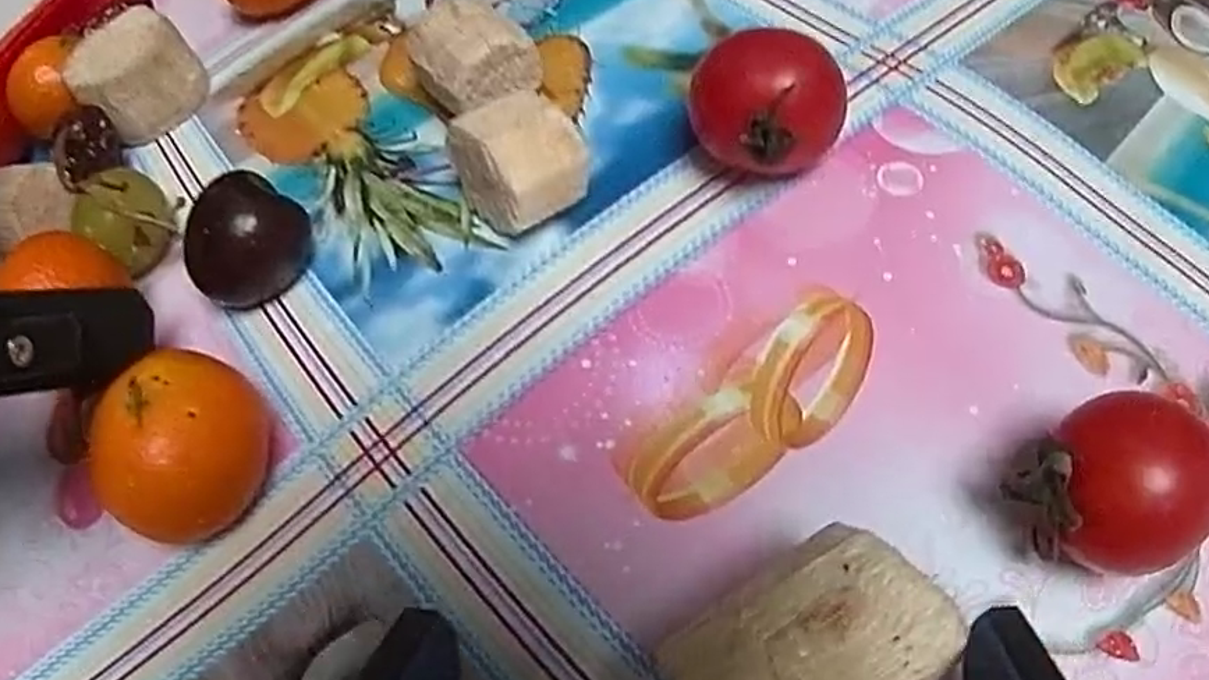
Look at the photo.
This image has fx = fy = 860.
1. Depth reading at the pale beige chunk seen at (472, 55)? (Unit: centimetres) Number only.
16.5
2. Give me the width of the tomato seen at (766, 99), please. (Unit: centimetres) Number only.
3.0
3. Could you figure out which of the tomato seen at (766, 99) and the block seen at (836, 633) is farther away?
tomato
